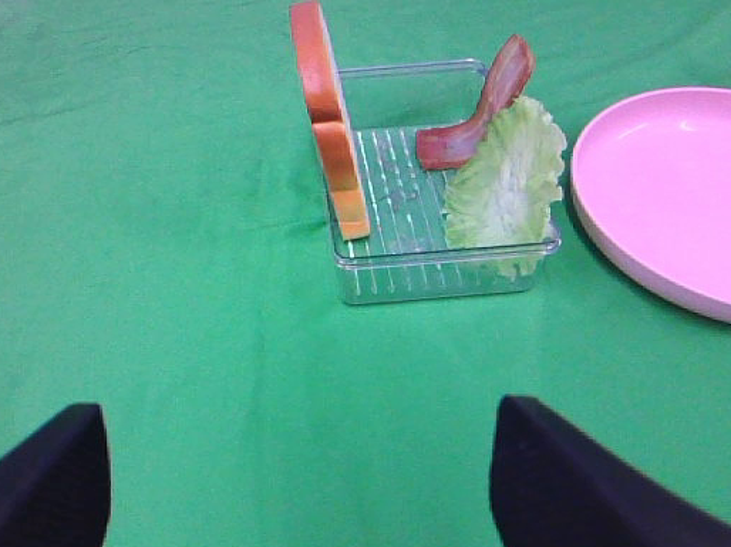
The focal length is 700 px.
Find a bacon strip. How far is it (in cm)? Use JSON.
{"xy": [444, 147], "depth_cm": 53.1}
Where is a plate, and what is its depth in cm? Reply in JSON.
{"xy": [664, 161], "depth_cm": 50.7}
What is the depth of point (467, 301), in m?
0.44
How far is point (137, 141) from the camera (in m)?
0.56
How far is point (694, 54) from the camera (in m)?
0.61
